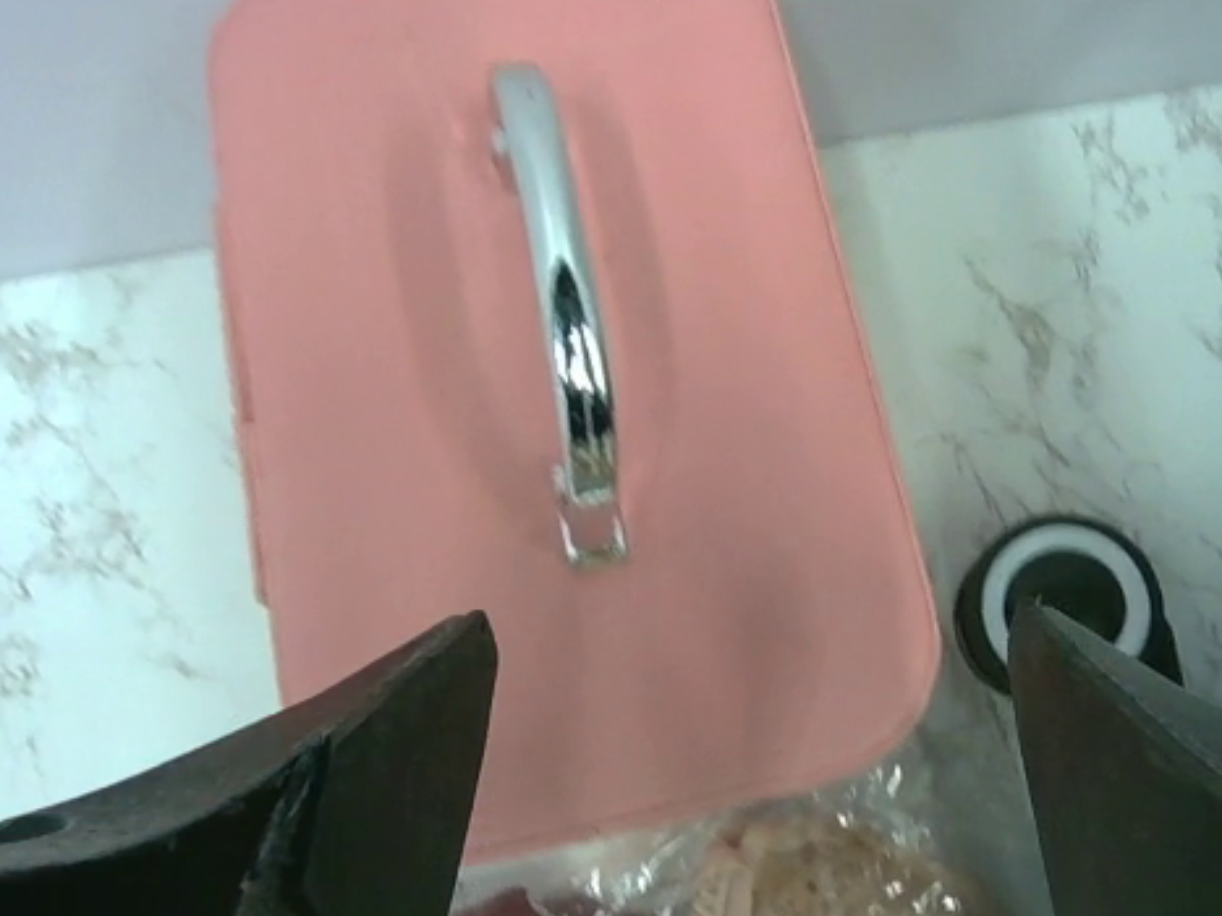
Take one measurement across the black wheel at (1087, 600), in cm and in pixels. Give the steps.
Physical size ~ 5.6 cm
Edge pixels: (957, 608), (1161, 596)
Size in pixels = sqrt((1161 - 957)**2 + (608 - 596)**2) = 204 px
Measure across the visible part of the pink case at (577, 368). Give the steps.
Physical size ~ 12.2 cm
Edge pixels: (243, 444), (850, 307)
Size in pixels = sqrt((850 - 243)**2 + (444 - 307)**2) = 622 px
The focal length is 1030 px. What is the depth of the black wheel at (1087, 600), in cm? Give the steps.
Depth = focal length * physical size / size in pixels = 1030 * 5.6 / 204 = 28.3 cm
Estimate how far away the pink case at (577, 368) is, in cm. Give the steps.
Depth = focal length * physical size / size in pixels = 1030 * 12.2 / 622 = 20.2 cm
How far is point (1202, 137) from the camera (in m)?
0.376
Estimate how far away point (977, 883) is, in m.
0.301
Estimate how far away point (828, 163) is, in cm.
36.8
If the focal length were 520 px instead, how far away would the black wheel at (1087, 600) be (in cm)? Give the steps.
Depth = focal length * physical size / size in pixels = 520 * 5.6 / 204 = 14.3 cm
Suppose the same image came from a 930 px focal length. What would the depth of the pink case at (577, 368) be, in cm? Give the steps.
Depth = focal length * physical size / size in pixels = 930 * 12.2 / 622 = 18.2 cm
